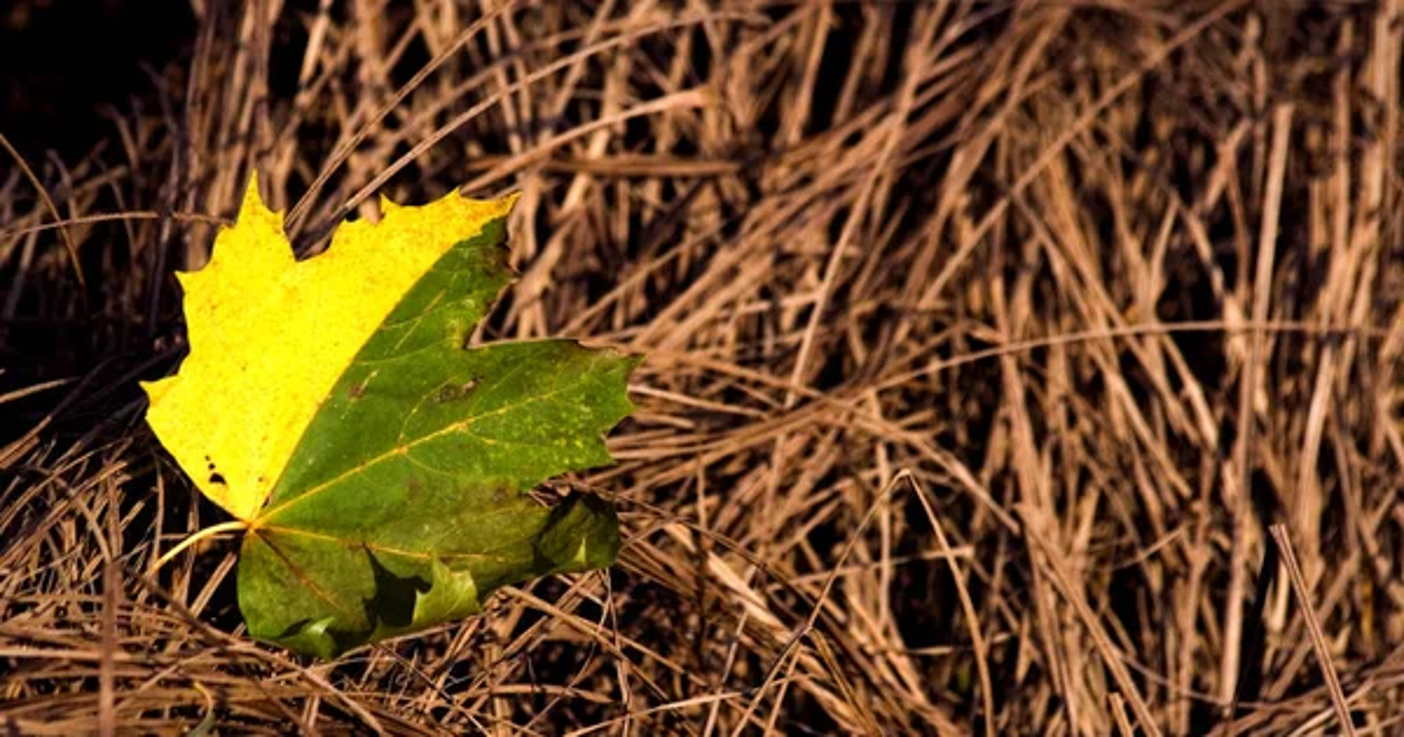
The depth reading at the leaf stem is 55cm.
